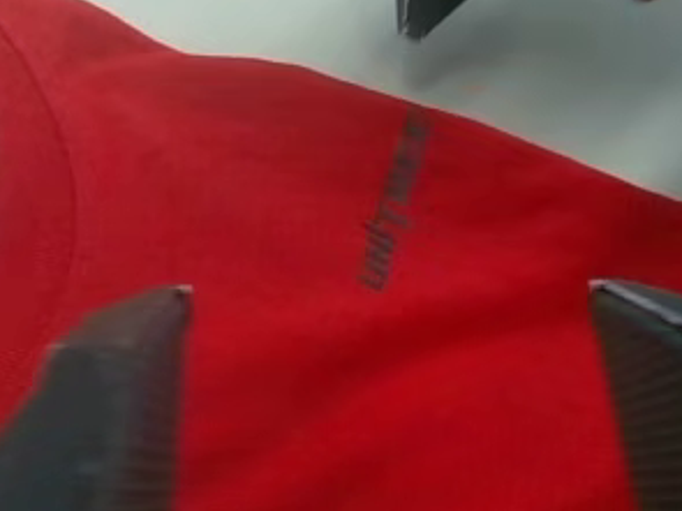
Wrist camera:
**the point at (x=532, y=280) or the point at (x=139, y=322) nearer to camera
A. the point at (x=139, y=322)
B. the point at (x=532, y=280)**
A.

**i need the depth for the point at (x=639, y=477)
A. 92 mm
B. 26 mm
C. 49 mm**
A.

**Depth of the point at (x=611, y=89) from the viewer?
A. 376 mm
B. 209 mm
C. 1220 mm
D. 678 mm**
B.

**How far away does the point at (x=119, y=465) sit from the point where this was shot?
A. 29 mm
B. 64 mm
C. 140 mm**
B.

**how far is the point at (x=91, y=24) from the point at (x=532, y=280) in real life
A. 74 mm
B. 115 mm**
B.

**What's the range from the camera to the point at (x=91, y=24)?
A. 123 mm
B. 576 mm
C. 206 mm
D. 344 mm**
C.

**What's the distance between the point at (x=139, y=322) and the point at (x=505, y=200)?
A. 114 mm
B. 81 mm
C. 160 mm**
A.

